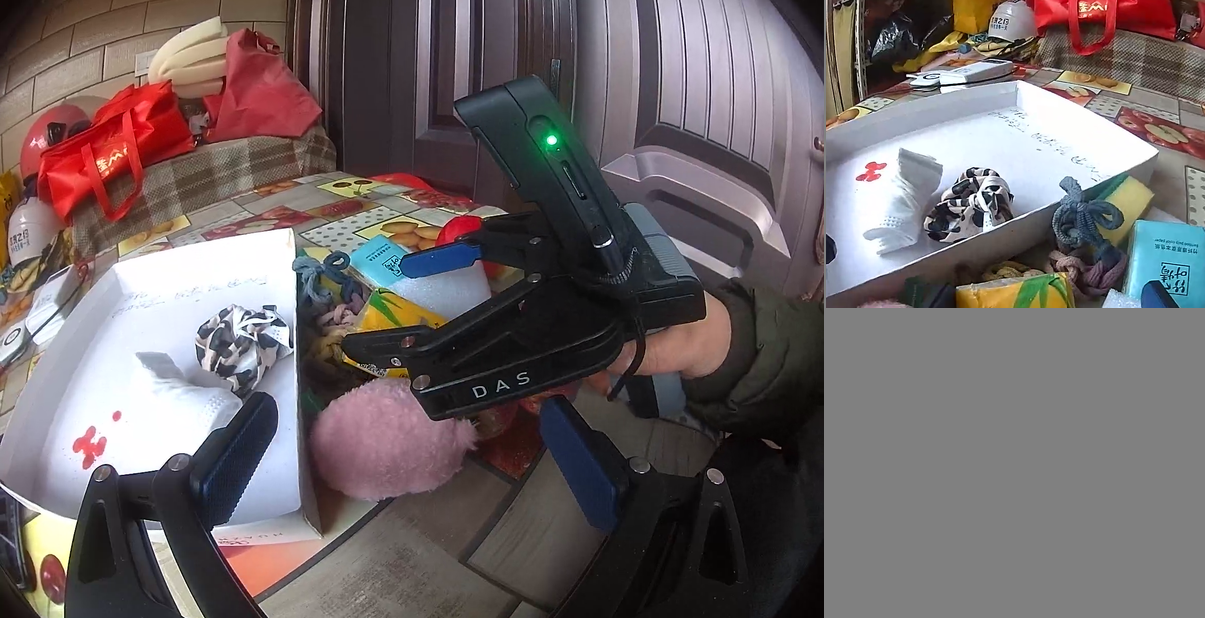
Find the depth of the yellow sponge at pixel <1129, 198>.
A: 169 mm
B: 434 mm
C: 696 mm
D: 270 mm
=> A
In this picture, how far from the camera is the black-and-white patterned cloth at pixel <972, 207>?
A: 170 mm
B: 357 mm
=> A
From where the camera is, is the white cardboard tray at pixel <962, 256> the more distant one compared to the white sock at pixel <900, 203>?
A: No
B: Yes
=> A
Who's farther from the camera here, the power bank at pixel <980, 68> or the surface at <965, 228>?
A: the power bank at pixel <980, 68>
B: the surface at <965, 228>
=> A
For the log: distance between the teal tissue pack at pixel <1172, 261> and the power bank at pixel <980, 68>?
A: 155 mm
B: 458 mm
C: 222 mm
D: 319 mm
=> B
Tell me the distance from the camera to the teal tissue pack at pixel <1172, 261>.
A: 121 mm
B: 16 mm
C: 62 mm
D: 32 mm
=> A
Does the gap between the lens and the surface at <935, 225> exceed 320 mm?
A: No
B: Yes
=> A
